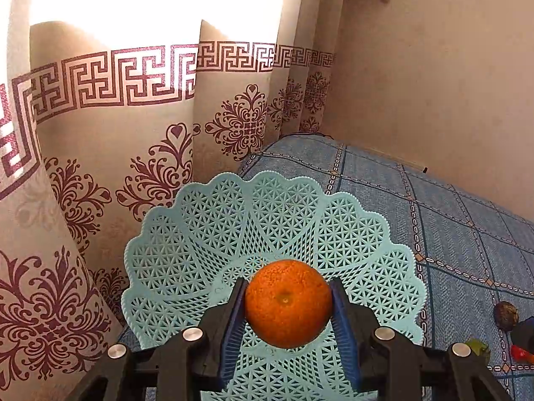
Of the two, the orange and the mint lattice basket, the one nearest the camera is the orange.
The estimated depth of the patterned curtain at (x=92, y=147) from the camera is 18 cm.
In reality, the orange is 3 cm wide.
